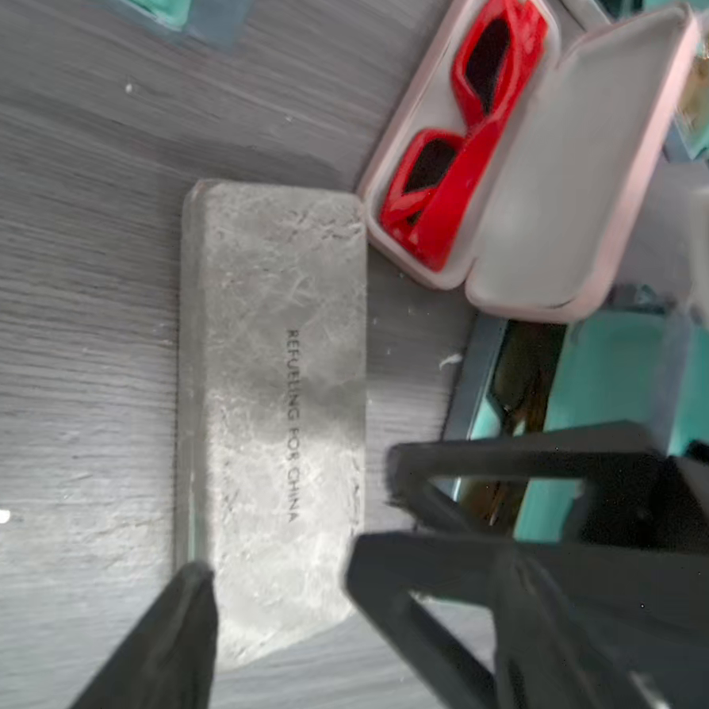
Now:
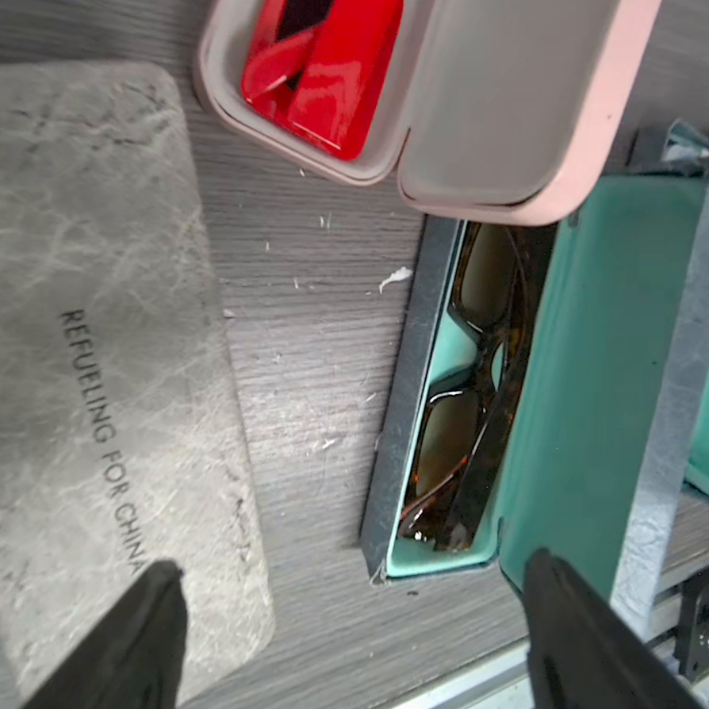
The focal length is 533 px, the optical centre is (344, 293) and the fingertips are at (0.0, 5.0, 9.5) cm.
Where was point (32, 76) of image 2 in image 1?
[302, 194]
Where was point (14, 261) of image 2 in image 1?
[273, 293]
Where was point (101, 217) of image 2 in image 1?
[318, 277]
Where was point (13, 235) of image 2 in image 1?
[275, 279]
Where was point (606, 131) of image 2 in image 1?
[610, 271]
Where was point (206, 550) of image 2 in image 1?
[332, 518]
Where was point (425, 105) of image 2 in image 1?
[488, 245]
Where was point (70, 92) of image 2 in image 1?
[317, 205]
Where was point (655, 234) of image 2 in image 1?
[631, 350]
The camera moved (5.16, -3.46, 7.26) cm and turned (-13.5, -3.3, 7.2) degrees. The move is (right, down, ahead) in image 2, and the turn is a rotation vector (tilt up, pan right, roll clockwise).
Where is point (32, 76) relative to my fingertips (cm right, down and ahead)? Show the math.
In image 1: (302, 194)
Lens distortion: small
Corrected for the turn = (302, 194) rotated by (13.5, 3.3, -7.2) degrees = (310, 61)
Disparity in x = 310 - 32 = 278 px
Pixels from centre = 310 - 344 = -34 px
Depth = (focal length * move right - pixels from centre * move ahead) / disparity = (533 * 5.16 - (-34) * 7.26) / 278 = (2750.28 - (-246.84)) / 278 = 2997.12 / 278 = 10.8 cm
Right of the camera: about -6.3 cm
Down from the camera: about -4.1 cm
Offset = (right, down, depth) - fingertips = (-6.3, -4.1, 10.8) - (0.0, 5.0, 9.5) = (-6.3, -9.1, 1.3) cm
Between the fingers? no
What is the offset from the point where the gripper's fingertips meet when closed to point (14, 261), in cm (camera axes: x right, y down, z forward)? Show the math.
In image 1: (273, 293)
Lens distortion: small
Corrected for the turn = (273, 293) rotated by (13.5, 3.3, -7.2) degrees = (295, 173)
Disparity in x = 295 - 14 = 281 px
Pixels from centre = 295 - 344 = -49 px
Depth = (focal length * move right - pixels from centre * move ahead) / disparity = (533 * 5.16 - (-49) * 7.26) / 281 = (2750.28 - (-355.74)) / 281 = 3106.02 / 281 = 11.1 cm
Right of the camera = (x - centre x) * depth / focal length = (14 - 344) * 11.1 / 533 = -6.9 cm
Down from the camera = (y - centre y) * depth / focal length = (261 - 293) * 11.1 / 533 = -0.7 cm
Offset = (right, down, depth) - fingertips = (-6.9, -0.7, 11.1) - (0.0, 5.0, 9.5) = (-6.9, -5.7, 1.6) cm
Between the fingers? no
